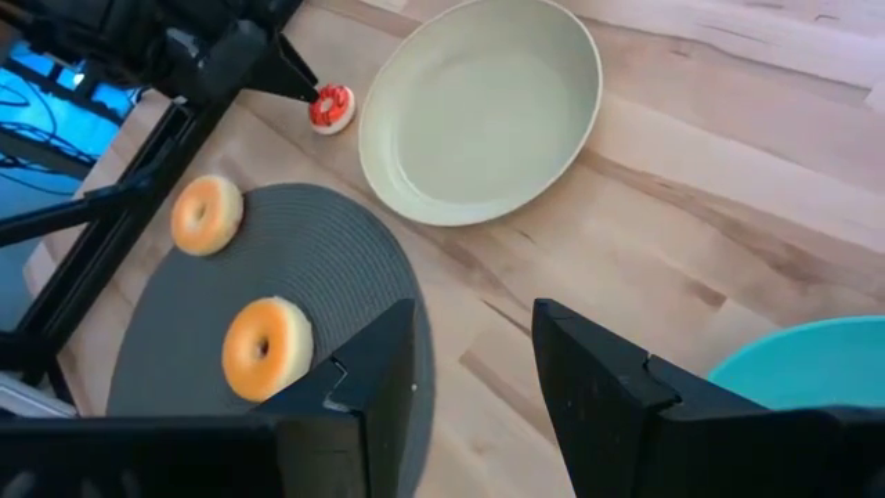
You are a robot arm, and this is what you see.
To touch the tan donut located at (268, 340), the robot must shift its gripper 14.7 cm to the left, 14.1 cm down and 21.1 cm forward.
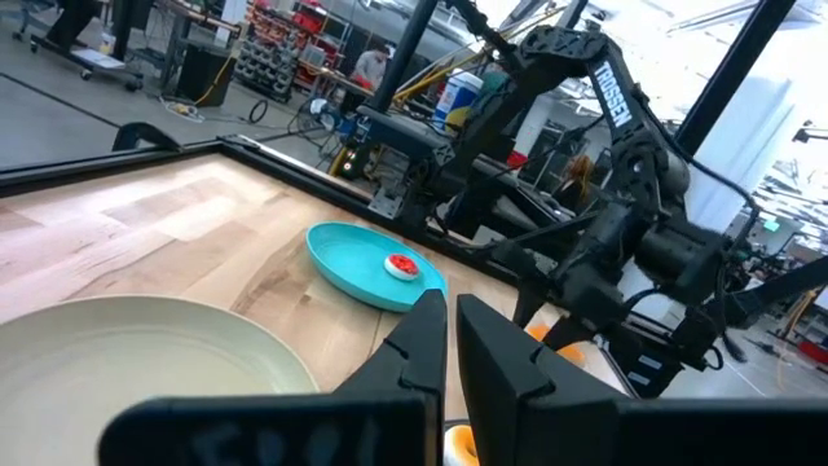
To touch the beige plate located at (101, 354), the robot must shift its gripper 19.3 cm to the left, 8.9 cm down and 10.4 cm forward.
